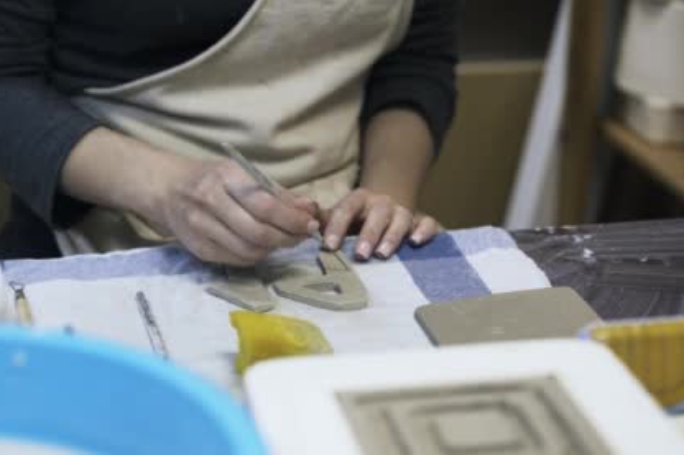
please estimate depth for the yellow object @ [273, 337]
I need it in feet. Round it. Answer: 5 feet
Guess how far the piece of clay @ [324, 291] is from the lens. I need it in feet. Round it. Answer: 5 feet
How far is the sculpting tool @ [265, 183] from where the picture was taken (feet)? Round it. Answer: 5 feet
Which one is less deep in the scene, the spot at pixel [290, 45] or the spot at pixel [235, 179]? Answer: the spot at pixel [235, 179]
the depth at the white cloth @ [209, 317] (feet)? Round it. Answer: 5 feet
